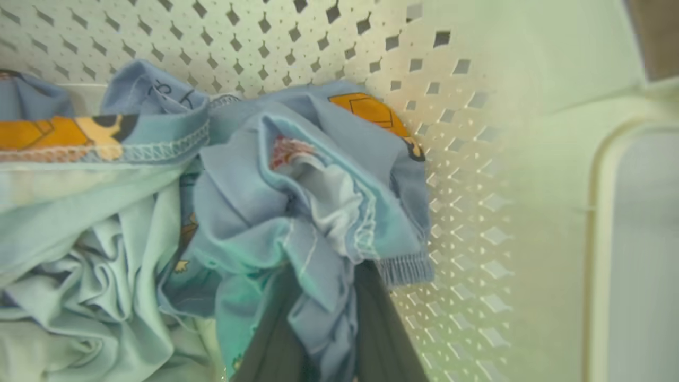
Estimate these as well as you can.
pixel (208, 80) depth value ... 138 millimeters
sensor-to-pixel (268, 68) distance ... 127 millimeters
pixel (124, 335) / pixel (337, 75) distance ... 162 millimeters
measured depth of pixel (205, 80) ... 138 millimeters
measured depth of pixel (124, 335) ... 122 millimeters
